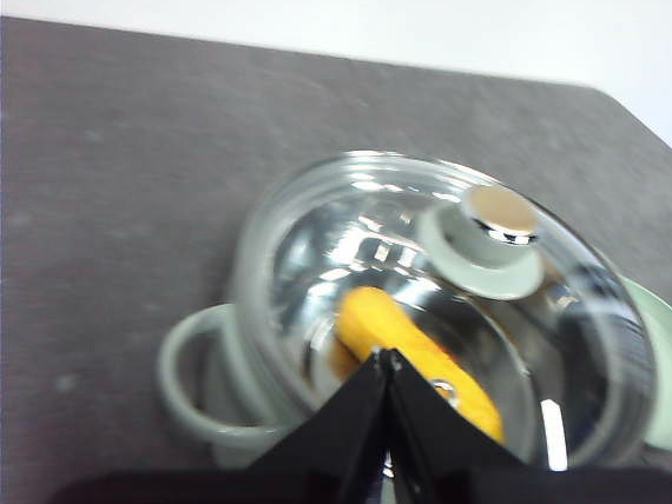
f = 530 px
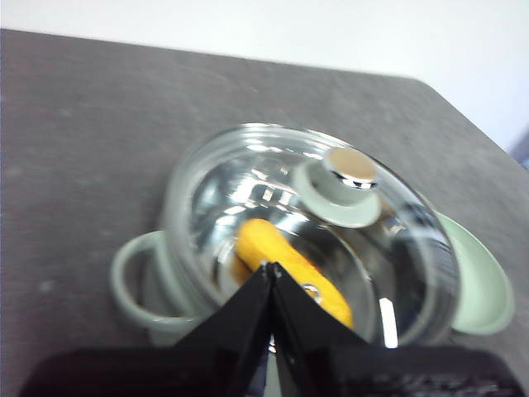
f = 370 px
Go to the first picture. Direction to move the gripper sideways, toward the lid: right.
